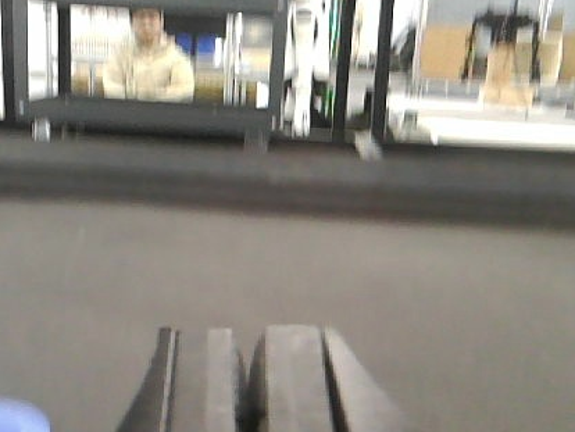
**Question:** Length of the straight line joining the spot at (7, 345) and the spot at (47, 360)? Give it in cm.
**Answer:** 4.6 centimeters

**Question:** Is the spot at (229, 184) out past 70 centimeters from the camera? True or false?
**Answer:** true

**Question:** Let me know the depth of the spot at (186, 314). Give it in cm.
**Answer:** 62.0 centimeters

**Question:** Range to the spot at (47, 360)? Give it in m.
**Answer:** 0.517 meters

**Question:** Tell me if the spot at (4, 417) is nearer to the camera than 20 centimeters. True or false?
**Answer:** false

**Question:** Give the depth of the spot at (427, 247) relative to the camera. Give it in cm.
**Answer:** 85.0 centimeters

